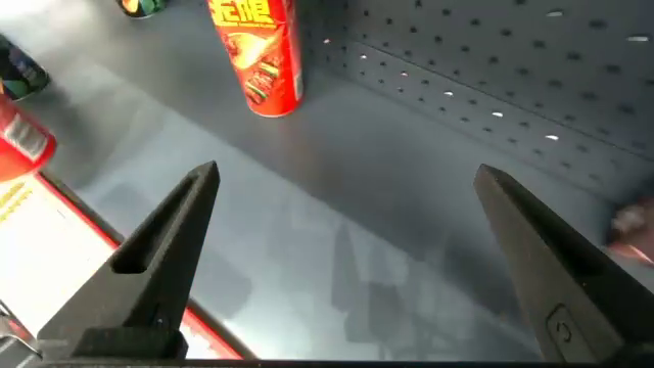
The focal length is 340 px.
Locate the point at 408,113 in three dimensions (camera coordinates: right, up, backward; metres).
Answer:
(0.096, 0.080, -0.387)

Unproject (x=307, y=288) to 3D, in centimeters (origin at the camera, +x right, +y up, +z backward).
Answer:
(-1.7, -9.4, -29.9)

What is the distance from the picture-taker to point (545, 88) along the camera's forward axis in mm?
277

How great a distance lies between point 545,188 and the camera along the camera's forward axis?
1.111ft

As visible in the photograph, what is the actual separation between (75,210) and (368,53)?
13.60 inches

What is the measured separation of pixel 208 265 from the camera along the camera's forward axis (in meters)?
0.314

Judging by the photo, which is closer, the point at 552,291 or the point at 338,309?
the point at 552,291

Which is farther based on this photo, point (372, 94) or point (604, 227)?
point (372, 94)

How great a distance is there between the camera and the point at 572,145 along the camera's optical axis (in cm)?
30.3

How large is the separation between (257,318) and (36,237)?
24.0cm

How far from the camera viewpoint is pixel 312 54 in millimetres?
414

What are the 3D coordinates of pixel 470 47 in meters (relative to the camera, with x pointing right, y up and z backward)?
(0.126, 0.118, -0.289)

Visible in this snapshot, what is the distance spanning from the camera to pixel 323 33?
0.376 metres

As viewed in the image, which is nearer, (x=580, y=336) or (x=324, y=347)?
(x=580, y=336)

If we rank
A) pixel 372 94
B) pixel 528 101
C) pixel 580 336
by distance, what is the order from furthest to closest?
pixel 372 94
pixel 528 101
pixel 580 336

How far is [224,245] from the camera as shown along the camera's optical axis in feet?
1.058

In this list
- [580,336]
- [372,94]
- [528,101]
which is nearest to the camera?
[580,336]

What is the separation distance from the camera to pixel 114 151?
371 mm

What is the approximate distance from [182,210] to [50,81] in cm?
47.8

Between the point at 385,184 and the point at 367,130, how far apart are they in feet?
0.230

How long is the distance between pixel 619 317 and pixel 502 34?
26.0 cm

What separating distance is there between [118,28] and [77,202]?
27.6 centimetres

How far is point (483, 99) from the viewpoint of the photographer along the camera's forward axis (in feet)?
1.056
